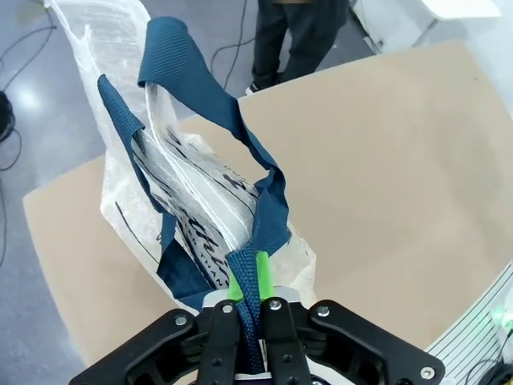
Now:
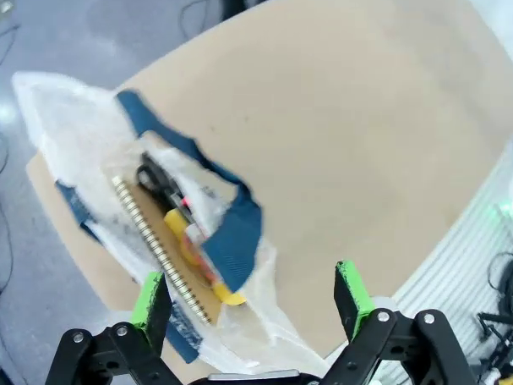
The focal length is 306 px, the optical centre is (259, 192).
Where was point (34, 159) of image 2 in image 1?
[33, 193]
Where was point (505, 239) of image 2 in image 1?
[492, 347]
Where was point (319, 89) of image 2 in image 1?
[331, 186]
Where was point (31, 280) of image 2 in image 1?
[18, 279]
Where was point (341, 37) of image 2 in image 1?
[367, 130]
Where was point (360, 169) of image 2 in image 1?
[355, 277]
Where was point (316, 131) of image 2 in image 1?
[319, 231]
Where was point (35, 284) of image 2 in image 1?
[21, 284]
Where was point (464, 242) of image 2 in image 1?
[448, 348]
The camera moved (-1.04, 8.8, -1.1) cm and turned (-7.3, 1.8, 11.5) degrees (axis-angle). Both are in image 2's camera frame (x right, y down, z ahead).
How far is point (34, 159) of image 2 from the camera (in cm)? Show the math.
In image 1: (33, 193)
Lens distortion: too large to triangulate
Depth by eye ≈ 44.7 cm
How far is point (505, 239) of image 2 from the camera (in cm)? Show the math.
In image 1: (492, 347)
Lens distortion: too large to triangulate
Depth by eye ≈ 72.4 cm
